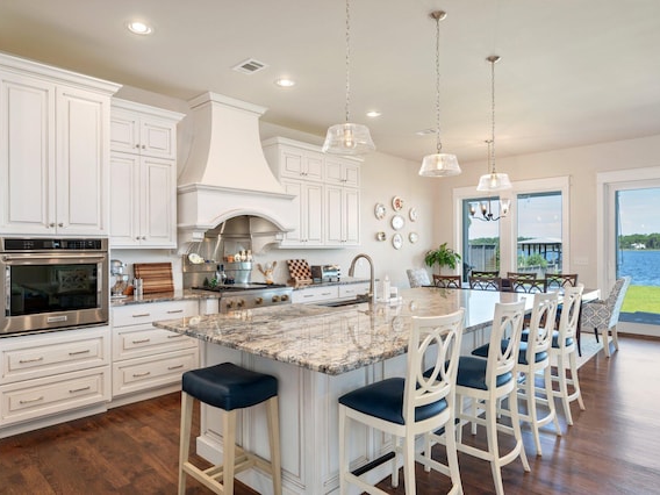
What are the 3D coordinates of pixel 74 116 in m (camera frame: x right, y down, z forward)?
(-1.97, -1.01, 3.44)

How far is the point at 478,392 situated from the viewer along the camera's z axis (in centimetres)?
240

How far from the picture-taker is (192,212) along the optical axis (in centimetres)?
422

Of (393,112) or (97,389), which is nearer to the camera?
(97,389)

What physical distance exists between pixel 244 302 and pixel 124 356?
1.17 metres

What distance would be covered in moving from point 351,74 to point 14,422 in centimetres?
381

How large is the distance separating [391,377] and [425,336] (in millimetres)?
694

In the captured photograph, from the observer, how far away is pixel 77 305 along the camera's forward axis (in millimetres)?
3411

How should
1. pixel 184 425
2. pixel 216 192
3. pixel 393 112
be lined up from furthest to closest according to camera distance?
pixel 393 112
pixel 216 192
pixel 184 425

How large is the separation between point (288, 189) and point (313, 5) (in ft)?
8.66

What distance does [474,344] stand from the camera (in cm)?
340

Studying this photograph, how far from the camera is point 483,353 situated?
3106mm

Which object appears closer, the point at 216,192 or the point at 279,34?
the point at 279,34

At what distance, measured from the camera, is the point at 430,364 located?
2.89 meters

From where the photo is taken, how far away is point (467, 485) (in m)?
2.47

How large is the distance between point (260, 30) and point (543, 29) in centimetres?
207

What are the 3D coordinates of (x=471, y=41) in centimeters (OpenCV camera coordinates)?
(109, -159, 337)

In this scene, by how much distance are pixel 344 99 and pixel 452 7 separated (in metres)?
1.91

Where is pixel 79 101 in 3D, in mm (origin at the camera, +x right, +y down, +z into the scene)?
(-1955, -1139, 3473)

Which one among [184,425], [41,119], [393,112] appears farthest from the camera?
[393,112]

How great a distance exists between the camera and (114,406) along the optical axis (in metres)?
3.71

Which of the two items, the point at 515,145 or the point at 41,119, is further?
the point at 515,145

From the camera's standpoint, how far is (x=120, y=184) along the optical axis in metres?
3.88
